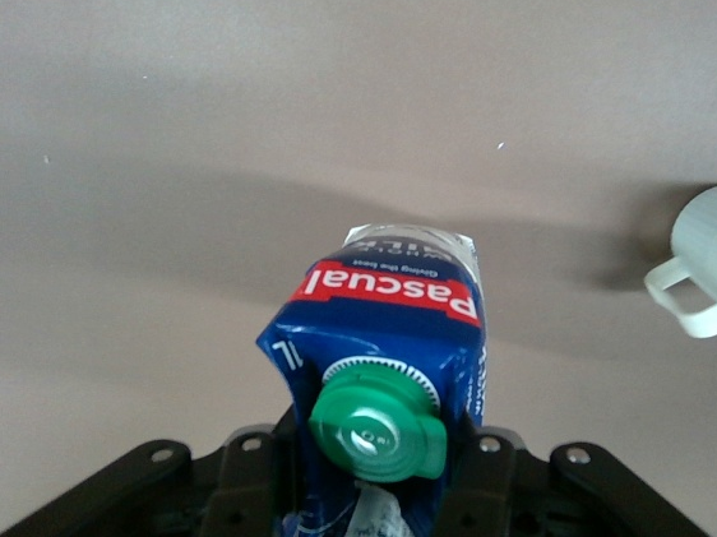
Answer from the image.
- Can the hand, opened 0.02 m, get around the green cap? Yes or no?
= no
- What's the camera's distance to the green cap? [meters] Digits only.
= 0.117
